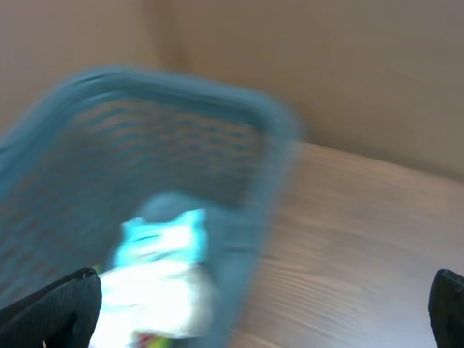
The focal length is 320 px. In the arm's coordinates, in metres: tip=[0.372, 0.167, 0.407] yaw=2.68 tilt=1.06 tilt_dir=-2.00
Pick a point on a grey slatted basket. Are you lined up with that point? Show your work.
Grey slatted basket: at (147, 144)
Spot straight below the gripper: below the picture
Gap right in the picture: about -0.190 m
Gap up in the picture: about 0.284 m
Picture right, in the arm's axes = (cos(yaw), sin(yaw)) = (cos(2.68), sin(2.68)) = (-0.895, 0.445)
Picture up, in the arm's axes = (-sin(yaw), cos(yaw)) = (-0.445, -0.895)
Move = gap right * picture right + gap up * picture up = -0.190 * (-0.895, 0.445) + 0.284 * (-0.445, -0.895) = (0.044, -0.339) m
Goal = tip + move = (0.372, 0.167) + (0.044, -0.339) = (0.416, -0.172) m
Distance to move = sqrt(0.044^2 + (-0.339)^2) = 0.342 m
Lined up (within 0.02 m)? 0.342 >= 0.02, so no
